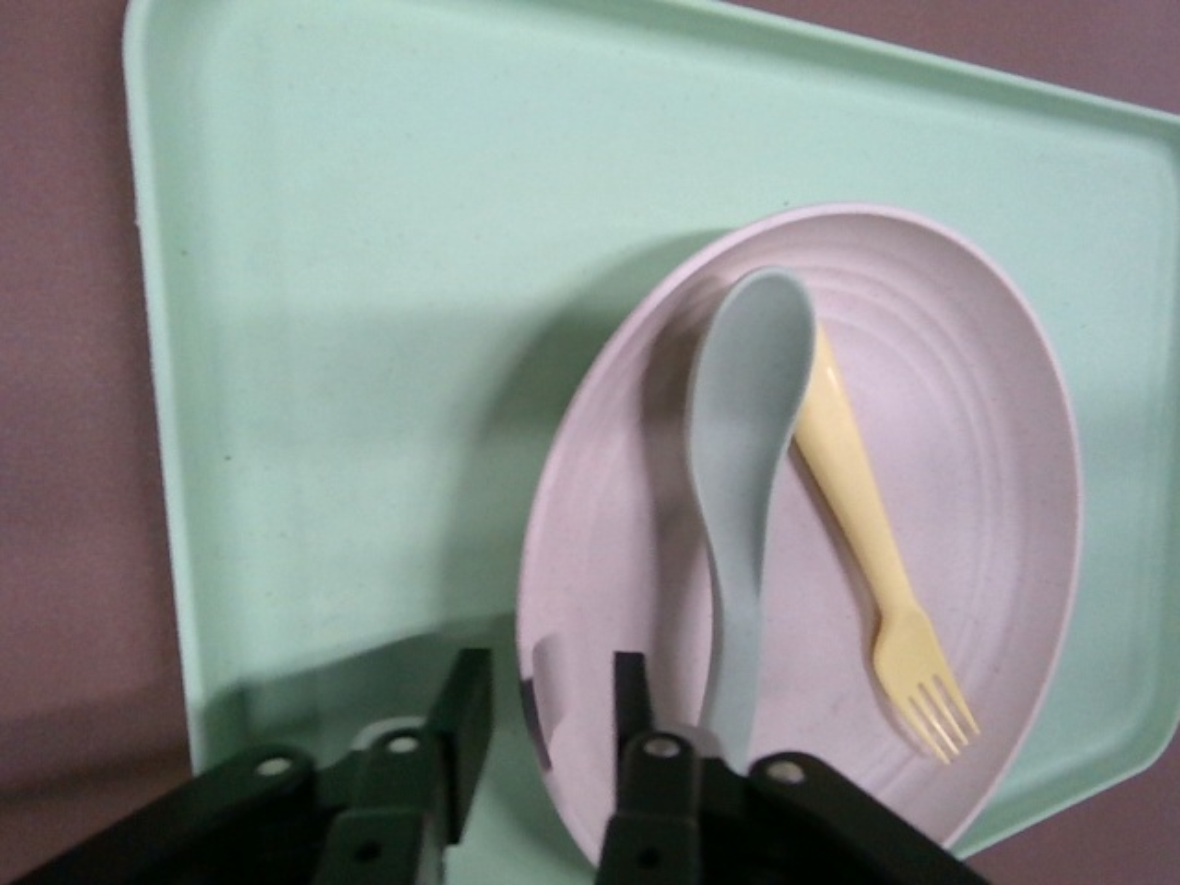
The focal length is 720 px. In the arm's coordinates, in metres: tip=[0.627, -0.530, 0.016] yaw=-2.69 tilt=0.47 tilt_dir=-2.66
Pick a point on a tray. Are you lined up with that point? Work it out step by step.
Tray: pixel (412, 203)
Going straight down, the gripper lands at: (550, 720)
Error right in the image ≈ -0.026 m
Error up in the image ≈ 0.117 m
Image right, in the arm's axes = (cos(yaw), sin(yaw)) = (cos(-2.69), sin(-2.69)) = (-0.900, -0.436)
Image up, in the arm's axes = (-sin(yaw), cos(yaw)) = (0.436, -0.900)
Move = error right × image right + error up × image up = -0.026 × (-0.900, -0.436) + 0.117 × (0.436, -0.900) = (0.074, -0.094) m
New position = tip + move = (0.627, -0.530) + (0.074, -0.094) = (0.701, -0.624) m
Distance to move = √(0.074² + (-0.094)²) = 0.120 m
Lined up (within 0.02 m)? 0.120 ≥ 0.02, so no
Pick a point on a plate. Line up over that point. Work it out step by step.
Plate: pixel (944, 354)
Going straight down, the gripper lands at: (550, 720)
Error right in the image ≈ 0.129 m
Error up in the image ≈ 0.085 m
Image right, in the arm's axes = (cos(yaw), sin(yaw)) = (cos(-2.69), sin(-2.69)) = (-0.900, -0.436)
Image up, in the arm's axes = (-sin(yaw), cos(yaw)) = (0.436, -0.900)
Move = error right × image right + error up × image up = 0.129 × (-0.900, -0.436) + 0.085 × (0.436, -0.900) = (-0.079, -0.133) m
New position = tip + move = (0.627, -0.530) + (-0.079, -0.133) = (0.548, -0.663) m
Distance to move = √((-0.079)² + (-0.133)²) = 0.155 m
Lined up already (within 0.02 m)? 0.155 ≥ 0.02, so no
